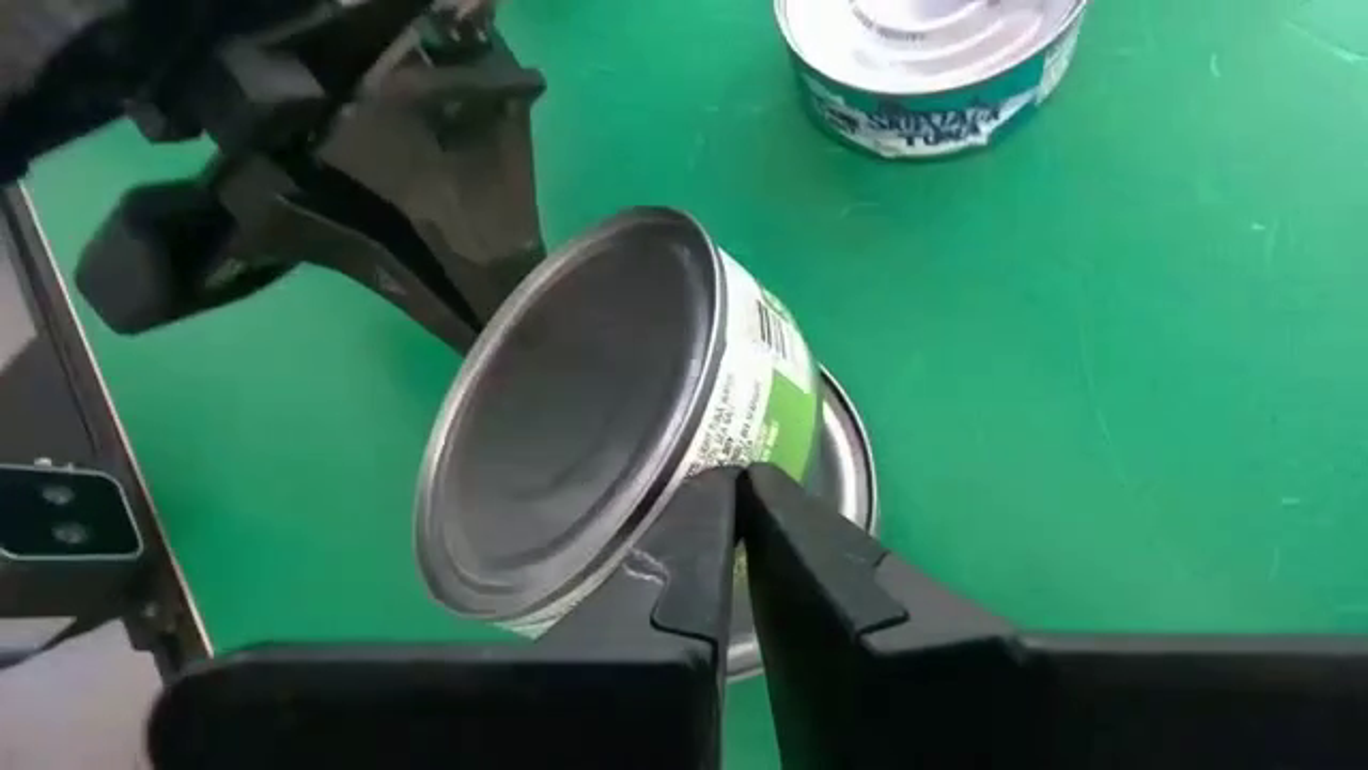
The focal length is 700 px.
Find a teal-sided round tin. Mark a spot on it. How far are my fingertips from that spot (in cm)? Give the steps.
Where the fingertips would meet: at (747, 496), depth: about 10.9 cm
Teal-sided round tin: at (928, 73), depth: about 17.7 cm
Forward = object depth - fingertip depth = 17.7 - 10.9 = 6.8 cm
Right of the fingertips: about 5.3 cm
Down from the fingertips: about -9.6 cm
Total distance = sqrt(forward^2 + right^2 + down^2) = sqrt(6.8^2 + 5.3^2 + (-9.6)^2) = 12.9 cm
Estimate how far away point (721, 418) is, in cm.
10.4
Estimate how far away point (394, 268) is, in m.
0.163
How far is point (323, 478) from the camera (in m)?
0.241
